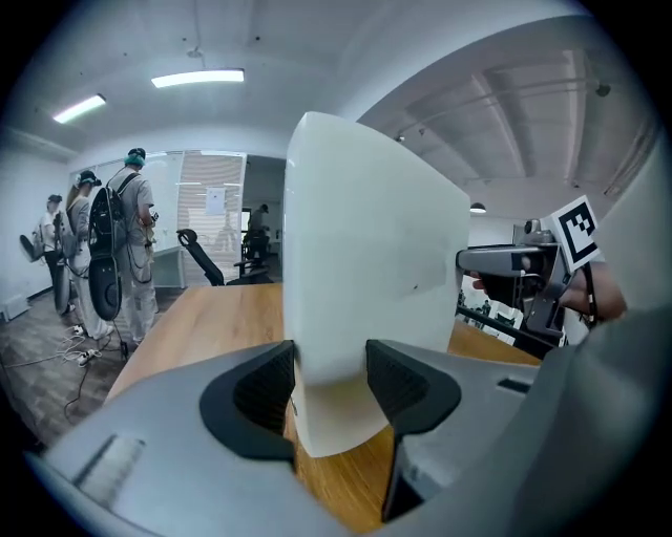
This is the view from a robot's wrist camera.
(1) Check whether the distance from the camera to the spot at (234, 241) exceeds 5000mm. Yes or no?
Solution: No
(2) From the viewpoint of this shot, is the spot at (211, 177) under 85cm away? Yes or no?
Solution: No
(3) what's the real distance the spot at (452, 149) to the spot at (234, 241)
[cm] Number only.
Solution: 534.8
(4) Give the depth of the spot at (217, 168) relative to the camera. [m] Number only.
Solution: 2.066
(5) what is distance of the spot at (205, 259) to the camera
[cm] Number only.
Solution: 119.3
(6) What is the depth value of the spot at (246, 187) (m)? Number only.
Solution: 4.292
